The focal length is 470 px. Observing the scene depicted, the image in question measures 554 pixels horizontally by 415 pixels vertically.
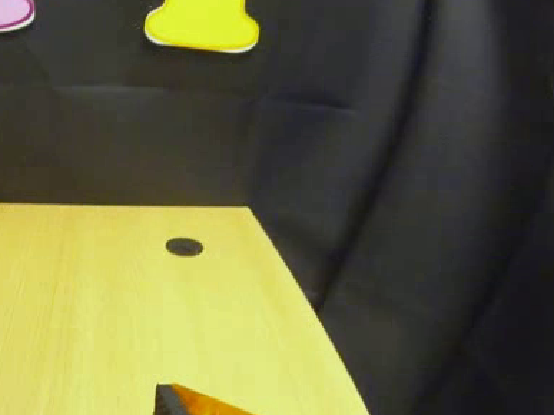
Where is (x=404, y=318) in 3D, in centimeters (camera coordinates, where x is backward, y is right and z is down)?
(-75.7, 23.8, 20.1)

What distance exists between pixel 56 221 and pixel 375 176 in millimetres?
561

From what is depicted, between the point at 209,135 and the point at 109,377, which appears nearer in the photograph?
the point at 109,377

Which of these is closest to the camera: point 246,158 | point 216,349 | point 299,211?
point 216,349

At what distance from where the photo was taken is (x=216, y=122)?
26.60 inches

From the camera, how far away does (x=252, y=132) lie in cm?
70.7

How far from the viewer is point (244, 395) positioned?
37.4 centimetres

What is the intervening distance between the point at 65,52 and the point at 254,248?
39.2 cm

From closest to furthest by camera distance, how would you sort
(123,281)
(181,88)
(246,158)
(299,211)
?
(123,281), (181,88), (246,158), (299,211)

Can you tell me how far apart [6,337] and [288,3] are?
605mm

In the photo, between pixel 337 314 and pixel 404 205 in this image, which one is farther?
pixel 337 314

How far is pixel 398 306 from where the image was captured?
0.770 m

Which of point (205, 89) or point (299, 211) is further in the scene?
point (299, 211)

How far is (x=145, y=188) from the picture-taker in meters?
0.698

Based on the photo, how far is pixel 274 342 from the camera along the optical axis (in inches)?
17.72

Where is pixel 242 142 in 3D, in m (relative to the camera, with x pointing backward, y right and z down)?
(-0.710, -0.051, -0.111)

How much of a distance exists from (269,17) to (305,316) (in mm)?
444

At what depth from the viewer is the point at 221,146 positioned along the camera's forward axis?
701mm

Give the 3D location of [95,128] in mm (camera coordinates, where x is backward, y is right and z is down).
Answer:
(-613, -256, -131)

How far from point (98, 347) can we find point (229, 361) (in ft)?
0.409

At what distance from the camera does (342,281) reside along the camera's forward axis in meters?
0.865

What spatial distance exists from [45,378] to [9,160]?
41.6 centimetres

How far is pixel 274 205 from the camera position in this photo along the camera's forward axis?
2.634ft
